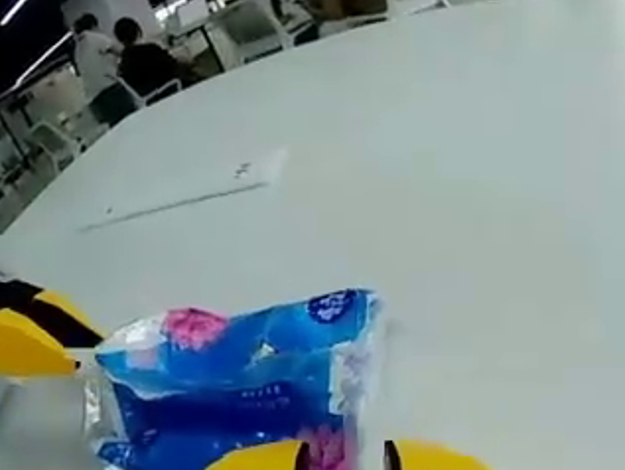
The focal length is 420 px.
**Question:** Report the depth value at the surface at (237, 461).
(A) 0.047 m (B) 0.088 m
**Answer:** B

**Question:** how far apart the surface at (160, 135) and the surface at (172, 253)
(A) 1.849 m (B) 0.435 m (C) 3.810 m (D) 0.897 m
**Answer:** B

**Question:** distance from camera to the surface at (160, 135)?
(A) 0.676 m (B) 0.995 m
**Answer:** A

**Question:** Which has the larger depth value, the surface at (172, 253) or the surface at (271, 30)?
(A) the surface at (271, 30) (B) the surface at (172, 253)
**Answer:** A

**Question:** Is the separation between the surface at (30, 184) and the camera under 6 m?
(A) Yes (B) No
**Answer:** A

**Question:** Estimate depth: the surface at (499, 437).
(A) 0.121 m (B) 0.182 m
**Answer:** A

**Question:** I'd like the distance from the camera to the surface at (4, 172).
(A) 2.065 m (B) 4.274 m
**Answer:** B

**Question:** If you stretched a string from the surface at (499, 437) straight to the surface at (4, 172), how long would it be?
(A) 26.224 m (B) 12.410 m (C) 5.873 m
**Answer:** C

